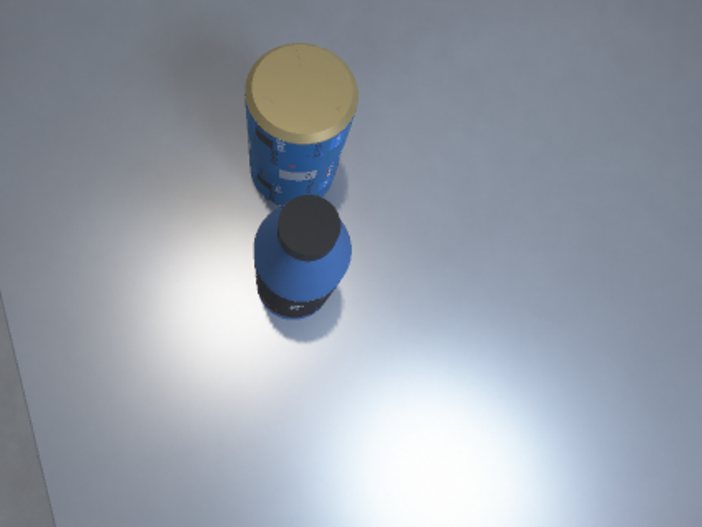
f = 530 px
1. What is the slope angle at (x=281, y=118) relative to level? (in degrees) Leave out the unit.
1
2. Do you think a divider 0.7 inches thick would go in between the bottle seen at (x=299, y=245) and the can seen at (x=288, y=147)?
yes
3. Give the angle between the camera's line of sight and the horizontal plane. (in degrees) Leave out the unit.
75
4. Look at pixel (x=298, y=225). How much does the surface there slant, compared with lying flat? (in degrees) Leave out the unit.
0
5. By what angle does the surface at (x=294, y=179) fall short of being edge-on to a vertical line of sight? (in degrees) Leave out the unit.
0
